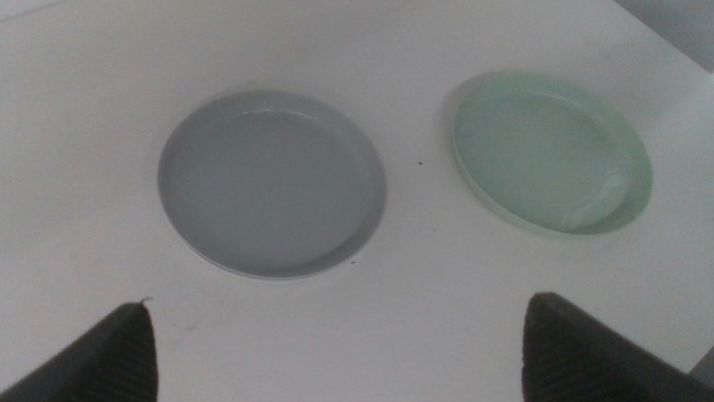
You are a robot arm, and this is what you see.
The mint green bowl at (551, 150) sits 56.9 centimetres from the camera.
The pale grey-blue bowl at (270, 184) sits 50.6 centimetres from the camera.
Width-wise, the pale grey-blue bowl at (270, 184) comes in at 18.5 centimetres.
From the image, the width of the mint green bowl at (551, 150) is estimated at 18.5 centimetres.
